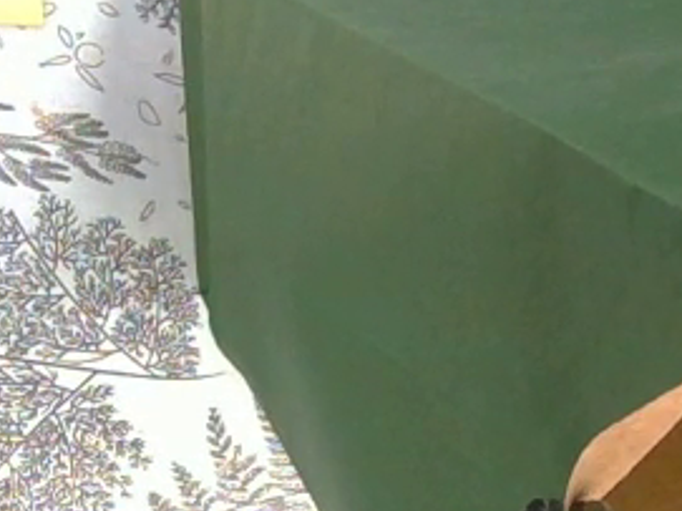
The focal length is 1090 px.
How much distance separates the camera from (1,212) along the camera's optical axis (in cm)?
36.4

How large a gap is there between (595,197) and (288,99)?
0.388ft

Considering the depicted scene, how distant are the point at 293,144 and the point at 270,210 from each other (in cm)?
2.3

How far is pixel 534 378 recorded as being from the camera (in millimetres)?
154

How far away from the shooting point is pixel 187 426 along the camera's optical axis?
371 mm

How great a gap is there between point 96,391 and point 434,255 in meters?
0.21

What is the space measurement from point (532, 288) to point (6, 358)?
0.794ft

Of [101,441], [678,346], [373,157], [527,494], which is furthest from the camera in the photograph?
[101,441]

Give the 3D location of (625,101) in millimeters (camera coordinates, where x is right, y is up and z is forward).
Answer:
(44, 24, 165)

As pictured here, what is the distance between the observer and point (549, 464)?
146 millimetres

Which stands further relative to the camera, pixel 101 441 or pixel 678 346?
pixel 101 441

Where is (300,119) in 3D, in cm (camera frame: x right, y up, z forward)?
(-0.7, 2.8, 24.3)

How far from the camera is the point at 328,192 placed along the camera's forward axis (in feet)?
0.75

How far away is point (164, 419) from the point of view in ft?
1.21

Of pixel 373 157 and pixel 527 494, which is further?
pixel 373 157

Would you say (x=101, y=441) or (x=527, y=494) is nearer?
(x=527, y=494)

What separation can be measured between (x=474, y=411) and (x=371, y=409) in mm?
42

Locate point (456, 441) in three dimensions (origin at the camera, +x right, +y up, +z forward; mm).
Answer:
(19, -30, 175)

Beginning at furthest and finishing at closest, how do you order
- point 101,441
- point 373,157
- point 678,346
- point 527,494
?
point 101,441, point 373,157, point 527,494, point 678,346

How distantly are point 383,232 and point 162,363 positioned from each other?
0.18m

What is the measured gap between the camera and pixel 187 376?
14.67 inches

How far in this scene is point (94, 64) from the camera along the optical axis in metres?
0.38

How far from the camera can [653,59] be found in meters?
0.18
